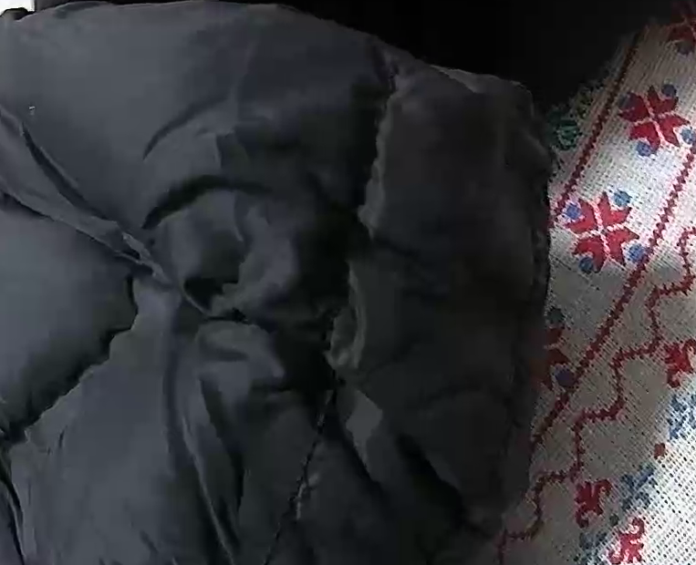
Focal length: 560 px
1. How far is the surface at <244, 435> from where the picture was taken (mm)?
70 millimeters
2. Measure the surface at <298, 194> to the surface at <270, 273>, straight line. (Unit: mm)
11 millimeters
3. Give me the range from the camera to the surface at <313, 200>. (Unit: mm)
70 millimeters
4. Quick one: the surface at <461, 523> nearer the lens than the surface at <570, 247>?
yes
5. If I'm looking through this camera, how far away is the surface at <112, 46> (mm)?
80 millimeters
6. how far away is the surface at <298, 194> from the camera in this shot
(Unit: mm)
70 millimeters
